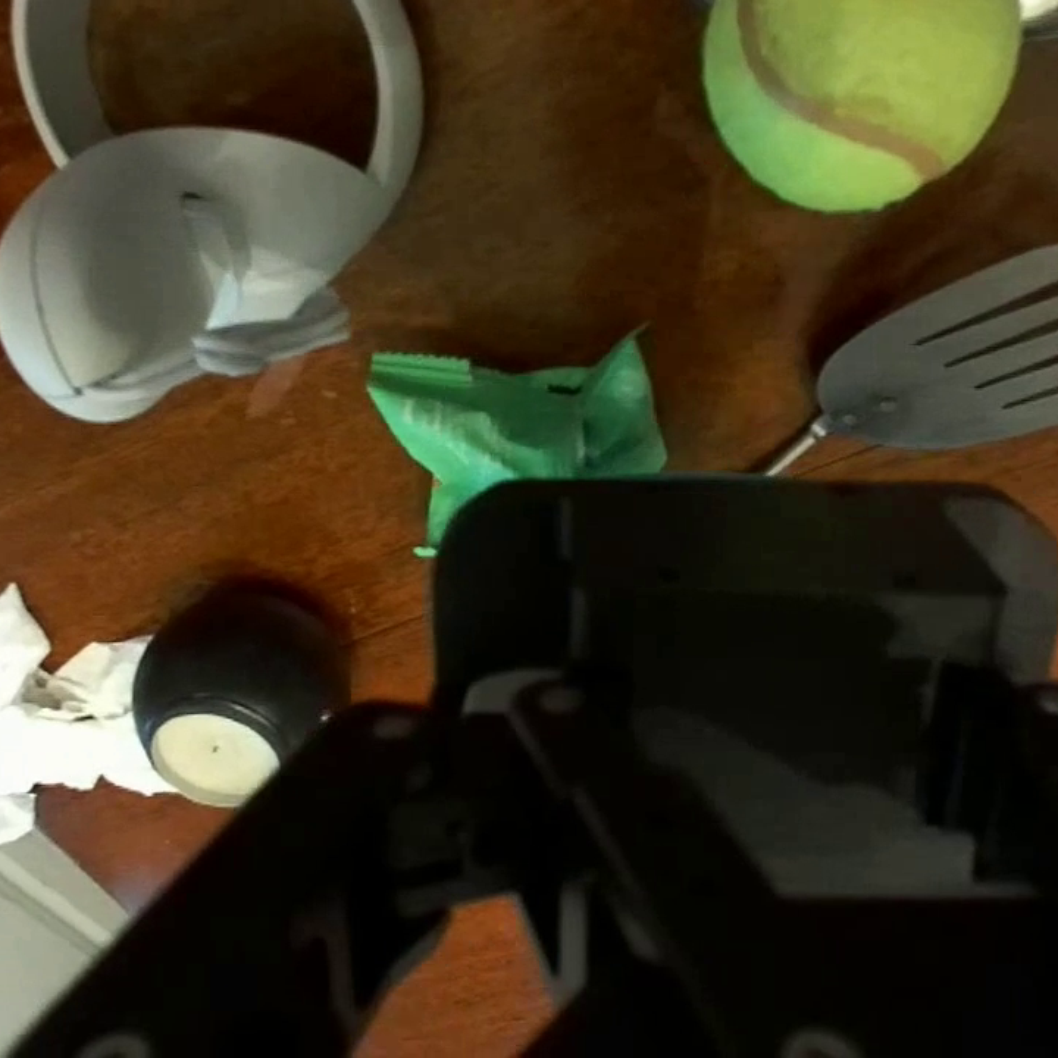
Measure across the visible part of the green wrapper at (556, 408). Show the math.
Actual size ≈ 7.0 cm
Edge pixels: (408, 454), (650, 380)
Apparent size = √((650 − 408)² + (454 − 380)²) = 253 px
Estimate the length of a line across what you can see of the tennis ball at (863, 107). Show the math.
Actual size ≈ 5.8 cm
Edge pixels: (707, 107), (1001, 107)
Apparent size = 1001 − 707 = 294 px
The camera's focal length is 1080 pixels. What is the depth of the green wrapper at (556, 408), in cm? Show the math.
Depth = focal length × actual size / apparent size = 1080 × 7.0 / 253 = 29.9 cm
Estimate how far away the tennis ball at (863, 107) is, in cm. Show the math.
Depth = focal length × actual size / apparent size = 1080 × 5.8 / 294 = 21.3 cm
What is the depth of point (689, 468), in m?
0.334
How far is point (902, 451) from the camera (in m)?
0.326
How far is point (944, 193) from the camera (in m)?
0.279
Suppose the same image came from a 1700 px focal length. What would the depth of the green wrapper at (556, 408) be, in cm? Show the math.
Depth = focal length × actual size / apparent size = 1700 × 7.0 / 253 = 47.0 cm
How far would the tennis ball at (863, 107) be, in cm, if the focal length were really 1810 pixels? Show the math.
Depth = focal length × actual size / apparent size = 1810 × 5.8 / 294 = 35.7 cm
